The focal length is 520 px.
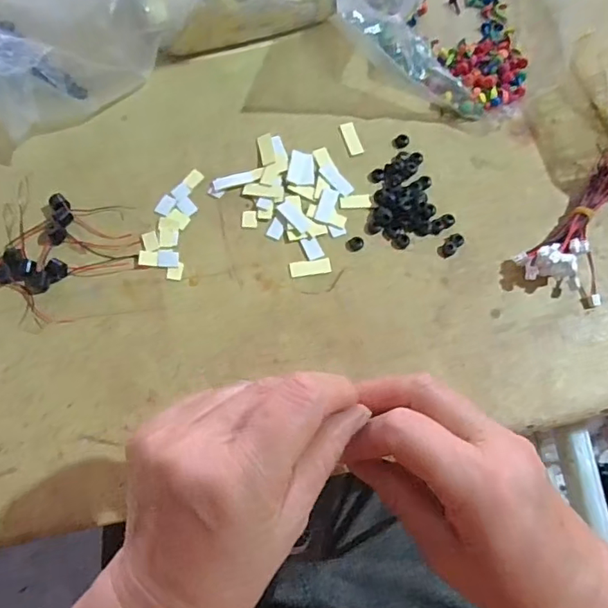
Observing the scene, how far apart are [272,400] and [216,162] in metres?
0.257

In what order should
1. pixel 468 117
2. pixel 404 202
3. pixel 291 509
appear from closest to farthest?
pixel 291 509, pixel 404 202, pixel 468 117

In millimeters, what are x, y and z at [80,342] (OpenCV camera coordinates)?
(-149, 26, 334)

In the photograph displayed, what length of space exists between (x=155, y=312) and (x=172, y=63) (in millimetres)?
203

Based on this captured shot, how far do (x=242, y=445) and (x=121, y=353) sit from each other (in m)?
0.184

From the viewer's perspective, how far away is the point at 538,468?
0.210 meters

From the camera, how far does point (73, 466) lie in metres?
0.303

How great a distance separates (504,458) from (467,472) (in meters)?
0.017

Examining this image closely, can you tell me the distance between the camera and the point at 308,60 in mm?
430

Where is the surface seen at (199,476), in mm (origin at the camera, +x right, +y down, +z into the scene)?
(-36, 60, 171)

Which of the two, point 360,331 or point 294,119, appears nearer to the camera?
point 360,331

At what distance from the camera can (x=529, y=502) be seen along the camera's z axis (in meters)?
0.201

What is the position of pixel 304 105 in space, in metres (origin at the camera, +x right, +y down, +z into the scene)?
(-0.001, -0.150, 0.416)

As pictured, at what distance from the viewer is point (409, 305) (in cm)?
36.3

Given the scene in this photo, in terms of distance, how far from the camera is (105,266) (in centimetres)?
35.4

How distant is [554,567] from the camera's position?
20.0 cm

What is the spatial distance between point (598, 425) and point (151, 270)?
0.669m

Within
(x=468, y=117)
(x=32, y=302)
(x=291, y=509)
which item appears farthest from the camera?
(x=468, y=117)

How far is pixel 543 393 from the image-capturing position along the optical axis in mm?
346

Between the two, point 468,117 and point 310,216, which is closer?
point 310,216

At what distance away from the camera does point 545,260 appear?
35.7 cm

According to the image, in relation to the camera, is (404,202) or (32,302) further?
(404,202)

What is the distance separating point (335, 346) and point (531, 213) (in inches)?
6.90
